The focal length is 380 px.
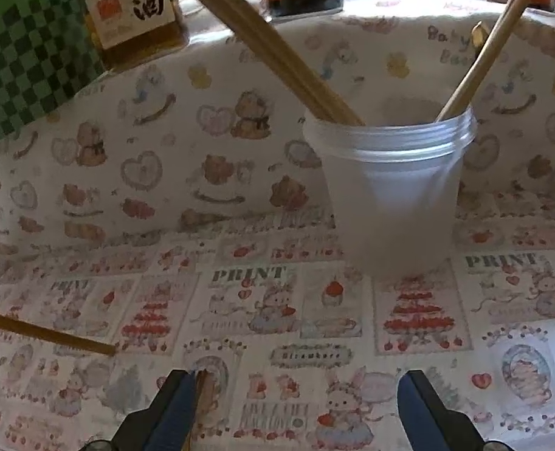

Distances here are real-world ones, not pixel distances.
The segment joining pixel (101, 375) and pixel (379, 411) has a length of 173 mm.
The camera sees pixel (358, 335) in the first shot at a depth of 196 mm.
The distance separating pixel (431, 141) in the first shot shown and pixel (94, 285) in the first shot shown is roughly 276 mm.
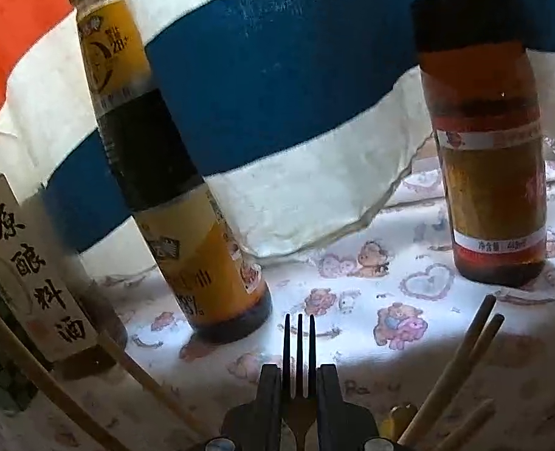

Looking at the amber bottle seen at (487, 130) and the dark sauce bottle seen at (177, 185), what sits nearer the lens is the amber bottle.
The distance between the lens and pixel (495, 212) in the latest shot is 172 mm.
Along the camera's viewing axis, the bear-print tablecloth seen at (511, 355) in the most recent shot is 159 mm out.
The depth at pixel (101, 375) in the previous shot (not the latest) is 209 mm.
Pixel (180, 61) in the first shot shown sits 237 mm from the camera.
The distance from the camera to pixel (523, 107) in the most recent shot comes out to 149 mm.
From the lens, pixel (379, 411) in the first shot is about 156 mm away.
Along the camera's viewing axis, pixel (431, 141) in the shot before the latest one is 161 mm out.
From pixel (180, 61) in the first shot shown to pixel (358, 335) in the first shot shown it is 213 mm.
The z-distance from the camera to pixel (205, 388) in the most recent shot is 204 mm.
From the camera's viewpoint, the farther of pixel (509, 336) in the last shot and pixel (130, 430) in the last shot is pixel (130, 430) in the last shot.
